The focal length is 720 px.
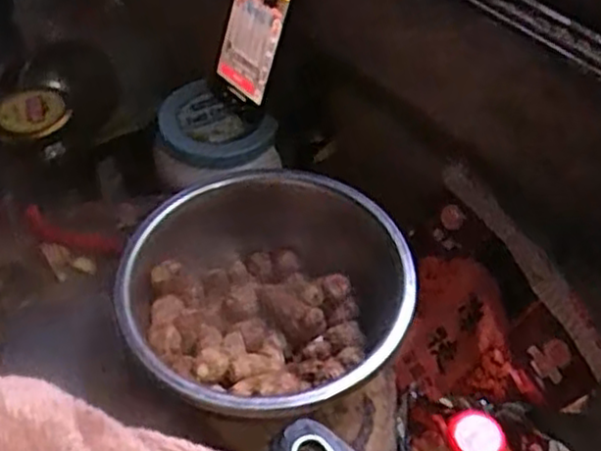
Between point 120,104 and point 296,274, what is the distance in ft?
1.713

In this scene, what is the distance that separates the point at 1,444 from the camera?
0.933 feet

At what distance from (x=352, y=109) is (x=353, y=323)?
0.195 meters

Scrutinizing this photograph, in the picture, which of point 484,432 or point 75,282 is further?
point 75,282

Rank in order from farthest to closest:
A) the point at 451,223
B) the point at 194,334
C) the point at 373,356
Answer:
the point at 451,223 → the point at 194,334 → the point at 373,356

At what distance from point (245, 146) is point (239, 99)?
5.0 centimetres

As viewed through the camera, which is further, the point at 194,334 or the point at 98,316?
the point at 98,316

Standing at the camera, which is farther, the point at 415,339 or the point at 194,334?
the point at 415,339

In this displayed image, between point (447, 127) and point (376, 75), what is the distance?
0.085 meters

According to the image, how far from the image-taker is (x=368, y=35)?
60.6 cm

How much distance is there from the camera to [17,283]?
24.90 inches

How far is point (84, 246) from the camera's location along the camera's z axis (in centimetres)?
65.9

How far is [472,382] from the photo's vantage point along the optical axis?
0.564 meters

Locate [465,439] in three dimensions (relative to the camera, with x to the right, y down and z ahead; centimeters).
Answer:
(9.3, 12.0, 40.2)

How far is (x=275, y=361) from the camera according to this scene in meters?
0.525

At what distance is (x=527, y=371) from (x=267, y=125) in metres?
0.329

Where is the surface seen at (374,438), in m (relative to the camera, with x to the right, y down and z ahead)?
(0.055, 0.160, 0.536)

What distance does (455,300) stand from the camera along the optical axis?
60.4cm

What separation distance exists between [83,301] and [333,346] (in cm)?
22.4

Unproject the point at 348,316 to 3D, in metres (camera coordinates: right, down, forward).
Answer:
(0.039, 0.073, 0.578)

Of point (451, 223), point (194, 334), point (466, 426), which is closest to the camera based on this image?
point (466, 426)

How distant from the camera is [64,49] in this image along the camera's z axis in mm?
920

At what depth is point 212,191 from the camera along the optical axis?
1.922 feet
